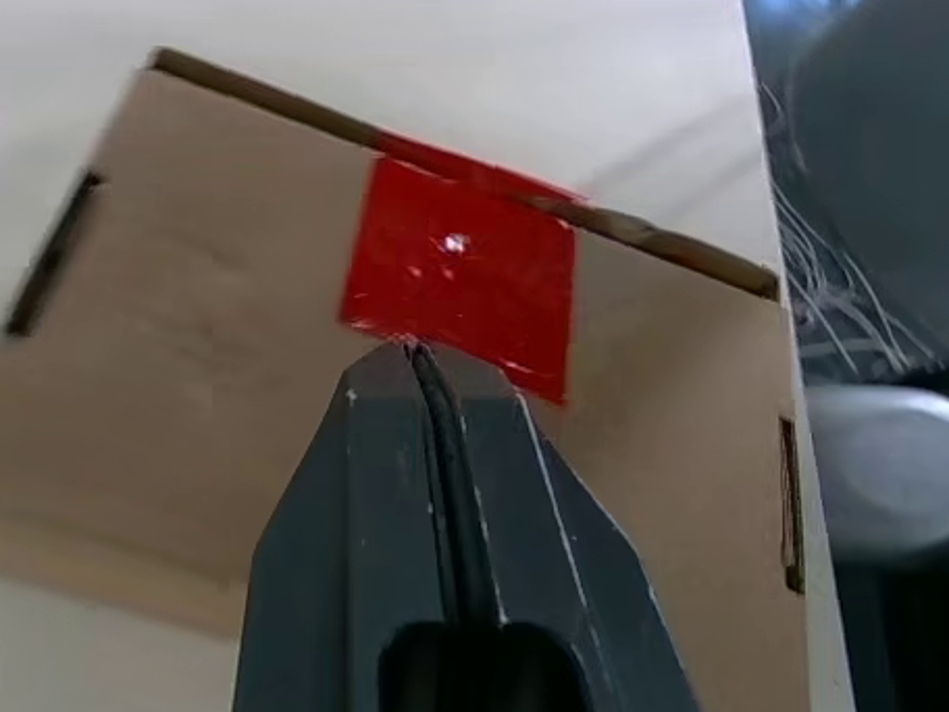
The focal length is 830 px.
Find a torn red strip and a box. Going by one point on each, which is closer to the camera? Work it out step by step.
Torn red strip: at (460, 267), depth ≈ 14.9 cm
Box: at (138, 419), depth ≈ 12.0 cm
Compare the depths: 12.0 < 14.9
Closer to the camera: box
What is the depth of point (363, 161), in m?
0.154
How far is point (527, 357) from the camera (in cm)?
14.4
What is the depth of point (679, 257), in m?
0.163
